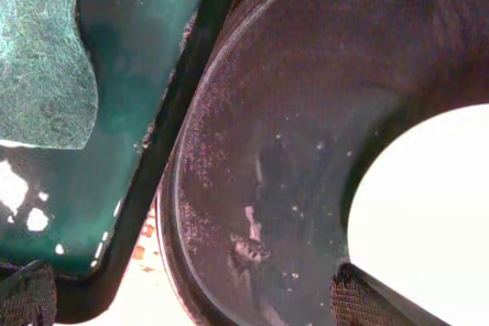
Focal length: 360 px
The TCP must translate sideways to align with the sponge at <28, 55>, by 0.084m to the left.
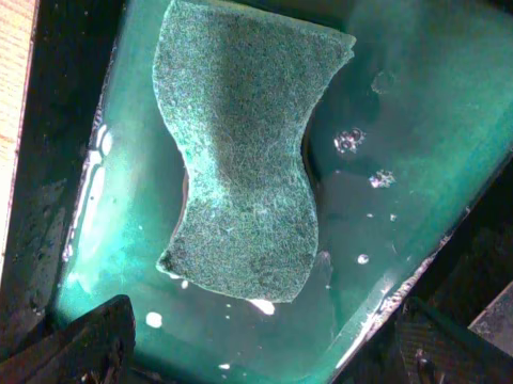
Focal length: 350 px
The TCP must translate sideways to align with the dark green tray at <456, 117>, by 0.081m to the right.
